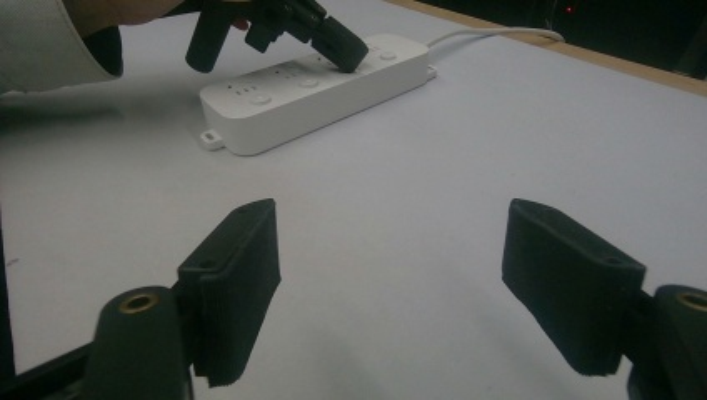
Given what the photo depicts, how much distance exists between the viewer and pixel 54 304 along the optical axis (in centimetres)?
16.9

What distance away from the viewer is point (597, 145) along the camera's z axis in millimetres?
264

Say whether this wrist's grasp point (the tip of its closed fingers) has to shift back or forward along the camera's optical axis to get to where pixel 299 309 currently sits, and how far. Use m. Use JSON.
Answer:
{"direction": "forward", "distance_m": 0.055}

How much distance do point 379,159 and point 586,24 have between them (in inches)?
69.44

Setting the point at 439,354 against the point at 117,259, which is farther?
the point at 117,259

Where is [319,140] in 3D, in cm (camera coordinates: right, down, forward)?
(-2.5, -4.5, 27.3)

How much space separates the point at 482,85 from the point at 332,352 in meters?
0.284

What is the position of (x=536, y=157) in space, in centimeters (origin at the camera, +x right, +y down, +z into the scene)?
(12.9, -3.1, 25.3)

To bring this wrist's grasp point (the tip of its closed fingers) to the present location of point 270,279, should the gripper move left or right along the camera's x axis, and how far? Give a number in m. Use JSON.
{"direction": "left", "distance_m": 0.030}

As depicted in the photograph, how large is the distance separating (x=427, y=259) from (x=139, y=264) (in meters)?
0.150

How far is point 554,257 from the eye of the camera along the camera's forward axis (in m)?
0.083

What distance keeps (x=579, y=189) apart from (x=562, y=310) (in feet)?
0.587

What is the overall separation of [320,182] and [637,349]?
187 mm

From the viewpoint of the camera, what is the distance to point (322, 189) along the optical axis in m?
0.231

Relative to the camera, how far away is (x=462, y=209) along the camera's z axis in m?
0.215

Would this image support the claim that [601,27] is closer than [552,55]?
No

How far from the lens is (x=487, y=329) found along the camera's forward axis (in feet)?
0.521

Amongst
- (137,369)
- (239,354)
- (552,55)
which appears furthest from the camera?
(552,55)

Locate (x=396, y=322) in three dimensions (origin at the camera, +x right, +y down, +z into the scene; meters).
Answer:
(0.020, 0.054, 0.162)

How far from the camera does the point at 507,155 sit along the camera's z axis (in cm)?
25.5

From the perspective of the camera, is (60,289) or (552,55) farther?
(552,55)

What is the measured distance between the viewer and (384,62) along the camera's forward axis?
30.7 cm

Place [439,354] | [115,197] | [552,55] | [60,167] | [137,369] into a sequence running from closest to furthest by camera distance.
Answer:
[137,369], [439,354], [115,197], [60,167], [552,55]

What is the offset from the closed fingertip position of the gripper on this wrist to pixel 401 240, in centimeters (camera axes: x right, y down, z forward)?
(1.8, 1.3, 8.5)

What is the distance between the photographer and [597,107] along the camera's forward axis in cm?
30.8

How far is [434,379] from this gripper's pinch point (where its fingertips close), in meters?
0.074

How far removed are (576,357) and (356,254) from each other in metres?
0.123
